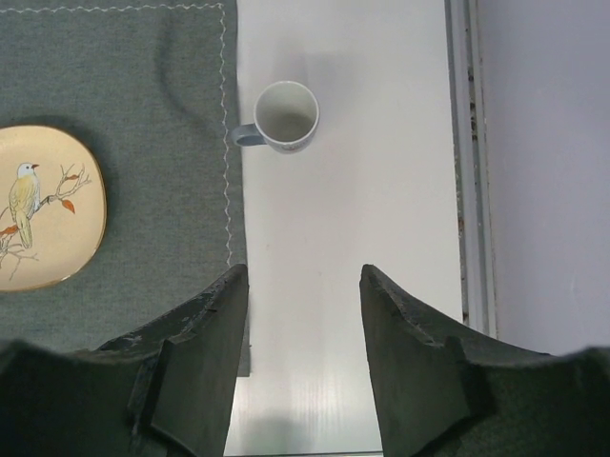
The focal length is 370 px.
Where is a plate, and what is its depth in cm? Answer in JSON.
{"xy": [51, 185], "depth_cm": 45.3}
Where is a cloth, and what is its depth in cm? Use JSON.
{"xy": [134, 76], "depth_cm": 47.3}
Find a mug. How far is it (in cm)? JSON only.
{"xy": [287, 109], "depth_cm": 43.7}
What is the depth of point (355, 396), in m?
0.454
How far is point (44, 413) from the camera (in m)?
0.037
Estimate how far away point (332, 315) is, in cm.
45.9
